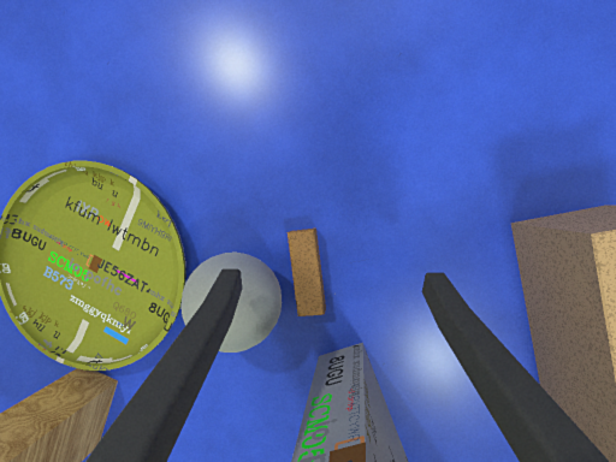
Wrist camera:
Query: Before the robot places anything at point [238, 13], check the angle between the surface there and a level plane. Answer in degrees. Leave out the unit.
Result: 0
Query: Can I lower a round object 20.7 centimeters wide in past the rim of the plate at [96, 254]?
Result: No
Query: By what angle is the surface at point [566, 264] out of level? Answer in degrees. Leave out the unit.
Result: 90
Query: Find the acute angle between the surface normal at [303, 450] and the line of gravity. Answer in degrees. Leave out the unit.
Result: 90
